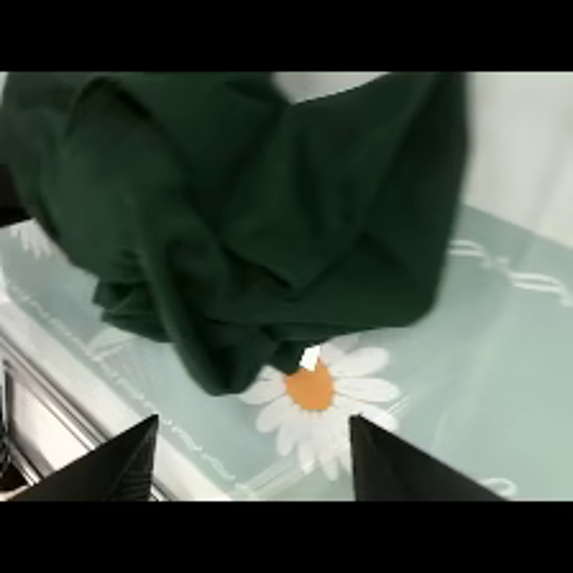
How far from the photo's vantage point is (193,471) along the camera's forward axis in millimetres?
457

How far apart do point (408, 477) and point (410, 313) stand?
0.464 feet

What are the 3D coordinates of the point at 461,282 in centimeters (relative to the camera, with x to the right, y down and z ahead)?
(9.2, -1.6, 25.4)

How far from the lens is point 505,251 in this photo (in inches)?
9.37

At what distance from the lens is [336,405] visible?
0.329 metres

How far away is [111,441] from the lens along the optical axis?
0.552ft

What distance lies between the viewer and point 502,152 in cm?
22.8

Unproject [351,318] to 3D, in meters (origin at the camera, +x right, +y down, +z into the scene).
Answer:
(0.052, 0.000, 0.295)

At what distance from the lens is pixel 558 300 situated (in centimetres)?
22.9

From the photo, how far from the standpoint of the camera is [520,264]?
0.772 feet

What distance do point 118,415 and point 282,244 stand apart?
287 mm

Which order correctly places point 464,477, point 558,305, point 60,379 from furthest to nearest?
point 60,379 → point 558,305 → point 464,477

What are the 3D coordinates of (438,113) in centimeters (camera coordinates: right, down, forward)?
(7.8, -8.4, 24.1)

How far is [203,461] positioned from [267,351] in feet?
0.481

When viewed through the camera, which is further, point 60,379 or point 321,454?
point 60,379

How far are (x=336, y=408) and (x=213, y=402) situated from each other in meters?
0.112

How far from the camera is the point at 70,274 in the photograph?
0.498 metres

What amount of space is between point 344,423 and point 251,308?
0.086 m

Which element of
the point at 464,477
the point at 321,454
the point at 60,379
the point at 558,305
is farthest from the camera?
the point at 60,379

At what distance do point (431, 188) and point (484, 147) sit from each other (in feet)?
0.093

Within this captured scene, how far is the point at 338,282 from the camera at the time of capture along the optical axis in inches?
11.50

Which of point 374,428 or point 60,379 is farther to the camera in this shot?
point 60,379

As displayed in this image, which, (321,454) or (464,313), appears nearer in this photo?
(464,313)
